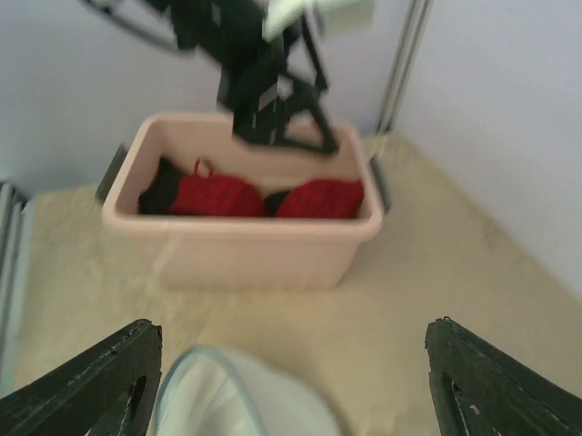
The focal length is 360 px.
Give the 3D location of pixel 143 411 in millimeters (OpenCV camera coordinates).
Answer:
(-35, 46, 83)

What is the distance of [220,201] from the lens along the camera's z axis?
16.79 inches

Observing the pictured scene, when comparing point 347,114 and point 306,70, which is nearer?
point 306,70

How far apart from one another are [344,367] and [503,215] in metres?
0.387

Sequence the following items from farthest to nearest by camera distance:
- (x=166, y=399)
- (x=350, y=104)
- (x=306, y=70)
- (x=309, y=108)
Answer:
1. (x=350, y=104)
2. (x=306, y=70)
3. (x=166, y=399)
4. (x=309, y=108)

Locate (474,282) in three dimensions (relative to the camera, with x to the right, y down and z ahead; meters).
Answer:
(0.263, 0.095, 0.508)

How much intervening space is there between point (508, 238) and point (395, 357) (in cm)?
30.8

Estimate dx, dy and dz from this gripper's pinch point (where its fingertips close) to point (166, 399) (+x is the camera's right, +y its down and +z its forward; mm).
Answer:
(-114, 134, 227)

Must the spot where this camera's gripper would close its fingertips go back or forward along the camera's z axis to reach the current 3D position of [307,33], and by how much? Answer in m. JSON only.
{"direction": "forward", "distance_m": 0.212}

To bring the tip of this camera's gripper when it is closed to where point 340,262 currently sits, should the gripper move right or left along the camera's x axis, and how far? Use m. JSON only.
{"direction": "right", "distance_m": 0.057}

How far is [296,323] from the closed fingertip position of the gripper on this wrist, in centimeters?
36.1

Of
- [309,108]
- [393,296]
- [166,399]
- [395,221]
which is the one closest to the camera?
[309,108]

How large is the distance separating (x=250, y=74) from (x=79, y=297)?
0.370 meters

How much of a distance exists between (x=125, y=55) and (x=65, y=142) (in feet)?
0.580

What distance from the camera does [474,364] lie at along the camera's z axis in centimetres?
7.0

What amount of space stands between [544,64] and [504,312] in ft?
1.107

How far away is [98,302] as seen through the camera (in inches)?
17.40

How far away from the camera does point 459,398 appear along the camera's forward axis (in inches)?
3.16

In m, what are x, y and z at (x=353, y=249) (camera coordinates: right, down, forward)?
(0.069, 0.037, 0.398)

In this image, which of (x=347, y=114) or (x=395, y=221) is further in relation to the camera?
(x=347, y=114)

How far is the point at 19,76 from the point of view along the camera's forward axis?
1.598 feet

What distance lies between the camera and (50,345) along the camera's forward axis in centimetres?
40.1

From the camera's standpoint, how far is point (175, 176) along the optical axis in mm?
479

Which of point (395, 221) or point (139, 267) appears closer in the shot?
point (139, 267)

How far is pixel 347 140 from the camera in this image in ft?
1.617

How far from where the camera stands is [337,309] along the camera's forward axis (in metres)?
0.461

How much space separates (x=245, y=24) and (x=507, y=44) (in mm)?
455
